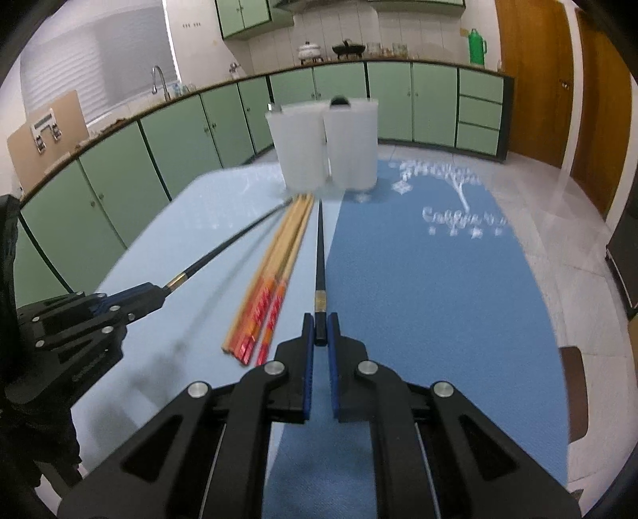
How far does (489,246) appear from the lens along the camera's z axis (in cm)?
22.4

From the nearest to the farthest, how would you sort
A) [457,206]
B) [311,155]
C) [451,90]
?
[457,206] → [311,155] → [451,90]

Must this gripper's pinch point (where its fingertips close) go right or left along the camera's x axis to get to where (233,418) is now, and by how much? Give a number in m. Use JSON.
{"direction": "left", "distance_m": 0.023}

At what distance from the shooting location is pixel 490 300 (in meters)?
0.179

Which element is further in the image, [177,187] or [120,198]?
[177,187]

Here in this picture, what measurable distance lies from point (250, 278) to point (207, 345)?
8.2 cm

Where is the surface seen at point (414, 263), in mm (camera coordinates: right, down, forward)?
(92, 3, 226)

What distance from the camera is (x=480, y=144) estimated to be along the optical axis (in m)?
1.504

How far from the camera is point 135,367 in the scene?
17.3cm

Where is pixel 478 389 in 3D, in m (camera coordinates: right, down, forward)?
(0.113, 0.092, 0.129)

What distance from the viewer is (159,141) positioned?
112.7 cm

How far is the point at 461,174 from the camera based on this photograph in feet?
1.134

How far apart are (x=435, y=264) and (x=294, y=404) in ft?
0.666

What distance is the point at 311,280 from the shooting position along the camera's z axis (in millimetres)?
229

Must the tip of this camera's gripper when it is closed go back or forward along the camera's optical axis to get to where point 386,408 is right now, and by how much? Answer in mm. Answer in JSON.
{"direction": "back", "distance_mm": 76}

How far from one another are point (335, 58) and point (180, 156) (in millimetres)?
1766

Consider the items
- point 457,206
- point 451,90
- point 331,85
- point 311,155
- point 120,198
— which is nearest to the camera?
point 457,206

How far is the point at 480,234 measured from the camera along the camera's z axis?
0.784 ft

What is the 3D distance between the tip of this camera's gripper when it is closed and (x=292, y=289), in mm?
98

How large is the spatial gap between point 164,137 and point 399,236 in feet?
5.115

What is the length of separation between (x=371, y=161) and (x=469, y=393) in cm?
29.0

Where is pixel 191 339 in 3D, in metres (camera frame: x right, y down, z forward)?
(-0.118, 0.073, 0.194)

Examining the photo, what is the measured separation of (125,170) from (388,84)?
1.935 m

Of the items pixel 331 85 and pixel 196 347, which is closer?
pixel 196 347

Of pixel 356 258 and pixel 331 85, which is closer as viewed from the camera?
pixel 356 258

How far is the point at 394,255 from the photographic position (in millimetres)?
236

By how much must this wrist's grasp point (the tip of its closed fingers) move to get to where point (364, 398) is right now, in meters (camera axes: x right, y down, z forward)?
(0.012, 0.004, -0.066)
